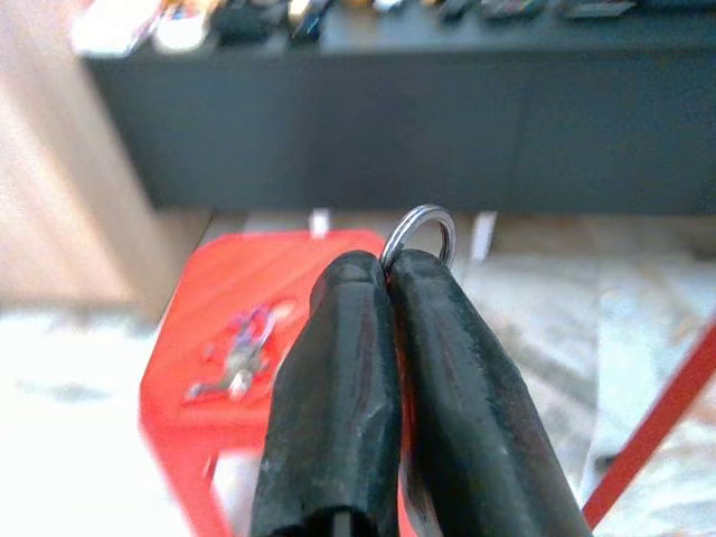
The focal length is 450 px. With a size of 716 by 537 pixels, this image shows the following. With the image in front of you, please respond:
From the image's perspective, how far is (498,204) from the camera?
92.8 cm

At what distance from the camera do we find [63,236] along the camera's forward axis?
857mm

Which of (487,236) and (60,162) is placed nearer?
(60,162)

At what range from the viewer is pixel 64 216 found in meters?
0.822

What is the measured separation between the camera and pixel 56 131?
736mm

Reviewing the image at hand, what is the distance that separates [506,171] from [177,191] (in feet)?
2.219

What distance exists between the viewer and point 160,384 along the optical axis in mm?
424

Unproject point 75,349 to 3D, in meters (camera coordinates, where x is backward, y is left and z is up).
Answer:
(-1.019, 0.636, -0.203)

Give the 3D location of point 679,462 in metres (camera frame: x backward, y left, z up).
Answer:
(-0.771, -0.549, -0.347)

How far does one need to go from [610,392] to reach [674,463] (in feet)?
0.479

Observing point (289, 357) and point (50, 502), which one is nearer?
point (289, 357)

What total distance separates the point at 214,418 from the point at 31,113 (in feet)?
1.945

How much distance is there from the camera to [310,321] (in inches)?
2.71

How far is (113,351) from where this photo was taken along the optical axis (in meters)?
1.007

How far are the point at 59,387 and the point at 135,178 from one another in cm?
46.6

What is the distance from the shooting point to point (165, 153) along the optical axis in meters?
0.902

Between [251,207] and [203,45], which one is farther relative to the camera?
[251,207]

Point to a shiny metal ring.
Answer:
(422,238)
